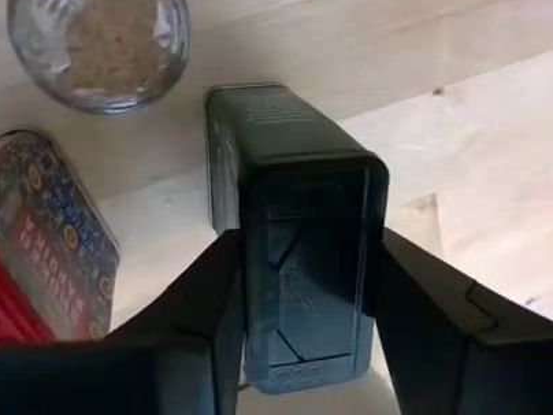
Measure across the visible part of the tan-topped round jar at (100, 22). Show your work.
Real span ≈ 3.6 cm
Edge pixels: (7, 22), (189, 22)
Span in pixels = 189 − 7 = 182 px
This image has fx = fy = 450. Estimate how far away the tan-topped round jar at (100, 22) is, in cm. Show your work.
Distance from the camera = focal length × real span / span in pixels = 450 × 3.6 / 182 = 8.9 cm
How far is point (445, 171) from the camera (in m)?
0.195
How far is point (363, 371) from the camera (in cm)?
10.6
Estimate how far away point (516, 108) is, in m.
0.192
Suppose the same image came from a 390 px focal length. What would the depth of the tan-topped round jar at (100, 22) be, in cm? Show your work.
Distance from the camera = focal length × real span / span in pixels = 390 × 3.6 / 182 = 7.7 cm
